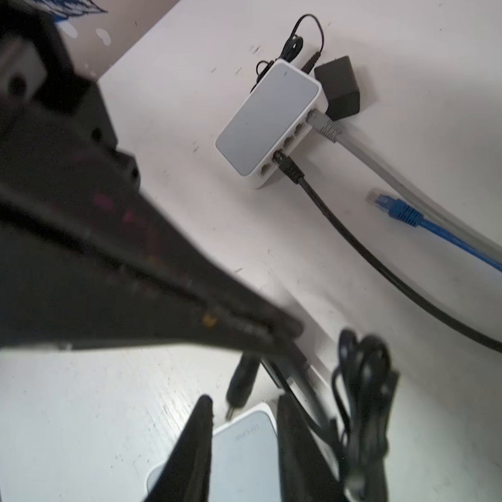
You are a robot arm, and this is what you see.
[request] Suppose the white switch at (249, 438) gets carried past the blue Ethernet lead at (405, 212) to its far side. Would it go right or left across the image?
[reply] right
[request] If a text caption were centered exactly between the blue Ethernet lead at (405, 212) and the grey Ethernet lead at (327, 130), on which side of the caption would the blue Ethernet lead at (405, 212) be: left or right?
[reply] right
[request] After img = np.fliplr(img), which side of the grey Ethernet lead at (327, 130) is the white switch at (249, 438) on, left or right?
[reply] right
